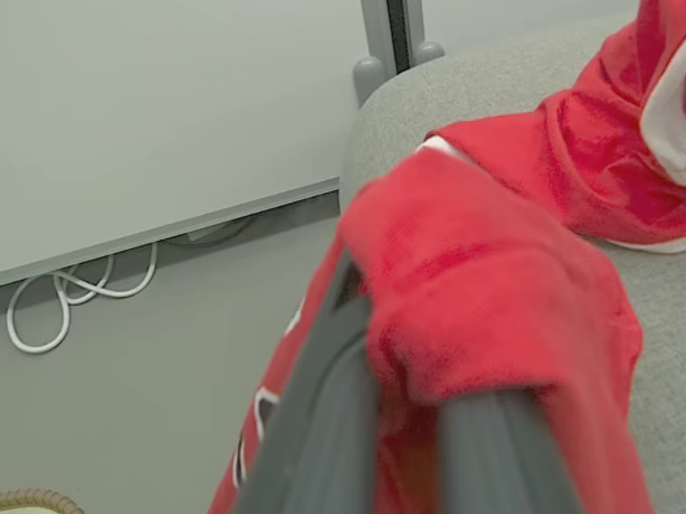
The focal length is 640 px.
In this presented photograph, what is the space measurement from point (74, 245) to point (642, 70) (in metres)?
0.747

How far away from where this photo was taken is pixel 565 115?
1.064ft

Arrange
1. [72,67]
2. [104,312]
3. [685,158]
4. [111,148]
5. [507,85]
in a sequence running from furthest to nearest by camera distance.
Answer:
[104,312] → [111,148] → [72,67] → [507,85] → [685,158]

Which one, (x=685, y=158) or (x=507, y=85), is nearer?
(x=685, y=158)

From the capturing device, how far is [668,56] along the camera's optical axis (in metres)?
0.213

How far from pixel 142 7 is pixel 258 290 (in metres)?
0.369

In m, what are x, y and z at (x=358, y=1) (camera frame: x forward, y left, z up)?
(0.713, -0.016, 0.296)

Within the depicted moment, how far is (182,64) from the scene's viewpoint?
2.363ft

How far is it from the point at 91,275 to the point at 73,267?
0.036 metres

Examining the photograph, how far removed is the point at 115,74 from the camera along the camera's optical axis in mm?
713

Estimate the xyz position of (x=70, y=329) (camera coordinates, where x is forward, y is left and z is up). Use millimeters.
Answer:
(859, 343, -89)

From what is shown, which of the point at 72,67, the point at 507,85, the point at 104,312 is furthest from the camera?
the point at 104,312

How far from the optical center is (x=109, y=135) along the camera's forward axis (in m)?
0.759

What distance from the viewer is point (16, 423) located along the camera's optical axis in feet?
2.503

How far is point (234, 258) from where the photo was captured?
903 mm

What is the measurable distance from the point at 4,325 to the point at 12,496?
0.442m

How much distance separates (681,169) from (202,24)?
1.922 ft

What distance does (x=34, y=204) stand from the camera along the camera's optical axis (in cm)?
79.5

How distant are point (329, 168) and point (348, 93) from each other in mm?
110

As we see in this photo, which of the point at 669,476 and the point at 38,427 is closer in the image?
the point at 669,476

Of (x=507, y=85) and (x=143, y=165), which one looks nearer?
(x=507, y=85)

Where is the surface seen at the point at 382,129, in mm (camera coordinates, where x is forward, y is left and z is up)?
(458, -28, 93)

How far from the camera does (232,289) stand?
857mm
